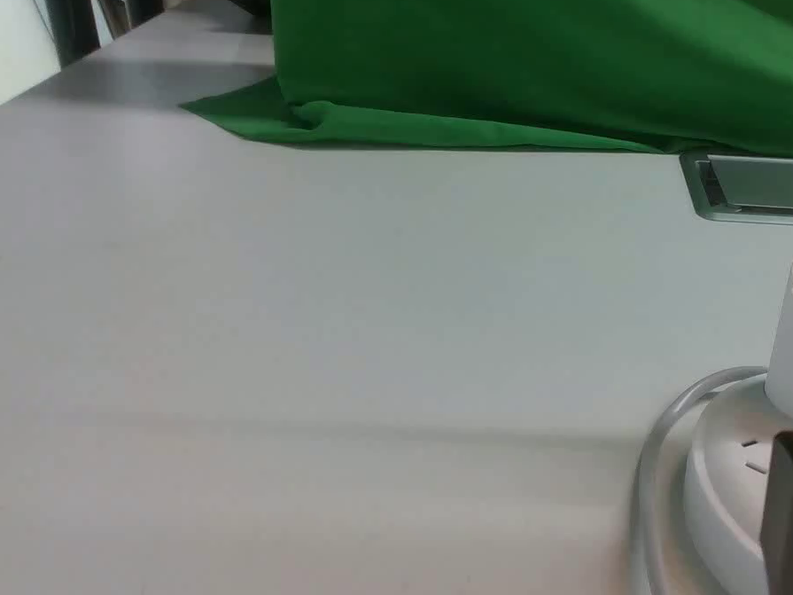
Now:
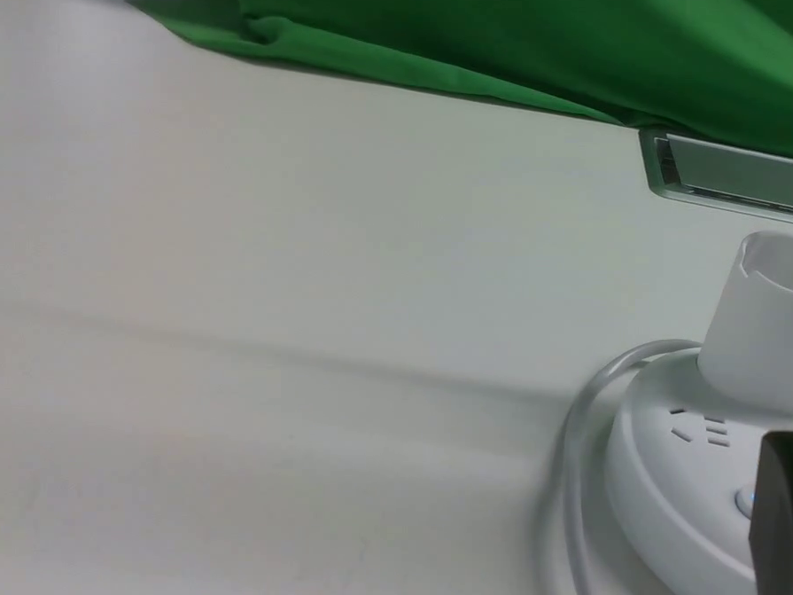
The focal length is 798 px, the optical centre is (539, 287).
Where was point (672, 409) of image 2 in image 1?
[744, 441]
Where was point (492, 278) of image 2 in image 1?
[551, 328]
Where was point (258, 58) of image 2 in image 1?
[306, 143]
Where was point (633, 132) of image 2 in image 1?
[674, 158]
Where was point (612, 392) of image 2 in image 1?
[682, 430]
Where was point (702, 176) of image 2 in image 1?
[748, 193]
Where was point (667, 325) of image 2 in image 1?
[731, 352]
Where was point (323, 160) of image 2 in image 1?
[378, 233]
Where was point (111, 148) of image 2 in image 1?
[183, 252]
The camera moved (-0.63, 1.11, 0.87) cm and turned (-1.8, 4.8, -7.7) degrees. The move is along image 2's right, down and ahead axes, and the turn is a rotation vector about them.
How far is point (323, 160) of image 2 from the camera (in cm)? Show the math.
Same point in image 1: (378, 233)
Lens distortion: small
With the camera's turn undone = (378, 233) rotated by (1.8, -4.8, 7.7) degrees = (317, 180)
Disparity in y = 180 - 160 = 20 px
Pixels from centre = 180 - 287 = -107 px
Depth = (focal length * move down - pixels from centre * move ahead) / disparity = (798 * 1.11 - (-107) * 0.87) / 20 = (885.78 - (-93.09)) / 20 = 978.87 / 20 = 48.9 cm
